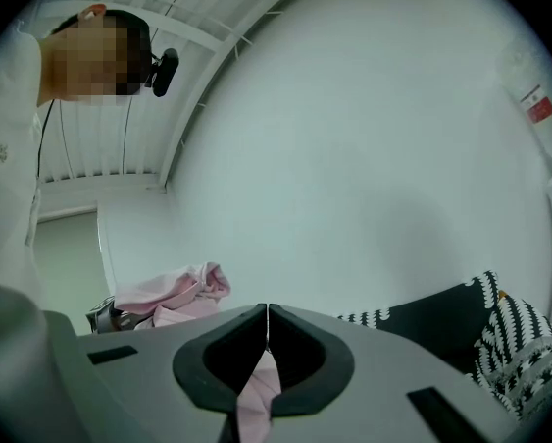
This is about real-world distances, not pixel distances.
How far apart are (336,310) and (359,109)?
3.252 feet

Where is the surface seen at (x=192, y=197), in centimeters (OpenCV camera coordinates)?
(-92.3, -27.2, 149.9)

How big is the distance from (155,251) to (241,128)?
1.754 metres

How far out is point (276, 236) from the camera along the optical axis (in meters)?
0.876

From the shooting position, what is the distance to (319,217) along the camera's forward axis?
2.364 feet

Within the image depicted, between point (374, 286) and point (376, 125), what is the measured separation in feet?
2.326

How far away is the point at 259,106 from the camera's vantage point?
872mm

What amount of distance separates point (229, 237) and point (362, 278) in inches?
37.42

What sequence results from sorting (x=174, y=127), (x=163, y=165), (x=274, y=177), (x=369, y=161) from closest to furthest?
1. (x=369, y=161)
2. (x=274, y=177)
3. (x=174, y=127)
4. (x=163, y=165)

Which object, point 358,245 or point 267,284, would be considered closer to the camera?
point 358,245

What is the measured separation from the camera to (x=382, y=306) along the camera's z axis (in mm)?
547

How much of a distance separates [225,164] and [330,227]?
0.916m

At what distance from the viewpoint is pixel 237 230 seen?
1.082 meters

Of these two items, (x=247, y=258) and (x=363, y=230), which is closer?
(x=363, y=230)

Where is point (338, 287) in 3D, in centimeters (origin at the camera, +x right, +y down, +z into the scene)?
(31.9, 32.6, 67.7)

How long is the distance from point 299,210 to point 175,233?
1.875 metres

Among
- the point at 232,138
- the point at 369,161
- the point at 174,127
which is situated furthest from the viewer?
the point at 174,127

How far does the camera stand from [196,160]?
140.0cm

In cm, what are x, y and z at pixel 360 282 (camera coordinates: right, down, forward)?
(40.0, 27.9, 61.6)

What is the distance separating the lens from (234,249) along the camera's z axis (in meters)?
1.123

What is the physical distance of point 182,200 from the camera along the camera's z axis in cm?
167.7

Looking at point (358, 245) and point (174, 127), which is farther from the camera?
point (174, 127)

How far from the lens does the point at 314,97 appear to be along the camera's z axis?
0.659 meters
